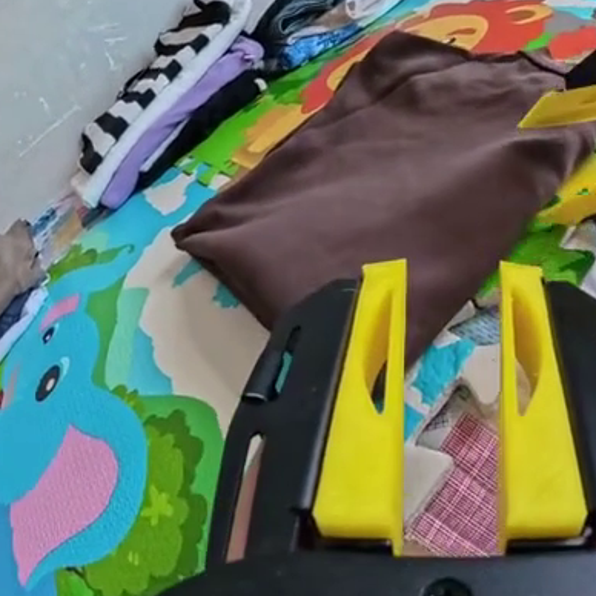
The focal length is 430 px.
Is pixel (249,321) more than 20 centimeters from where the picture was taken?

Yes

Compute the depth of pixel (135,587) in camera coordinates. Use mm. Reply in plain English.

Measured from the camera, pixel (135,587) is 323 millimeters away.

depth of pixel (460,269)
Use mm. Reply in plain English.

Pixel (460,269) lies at roughly 315 millimeters from the camera.

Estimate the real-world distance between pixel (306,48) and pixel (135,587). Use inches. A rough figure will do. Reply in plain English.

In the real scene, pixel (306,48) and pixel (135,587) are separated by 42 inches, point to point.

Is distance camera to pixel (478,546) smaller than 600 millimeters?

Yes

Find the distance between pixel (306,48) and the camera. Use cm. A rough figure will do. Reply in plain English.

From the viewpoint of this photo, pixel (306,48) is 96 centimeters away.

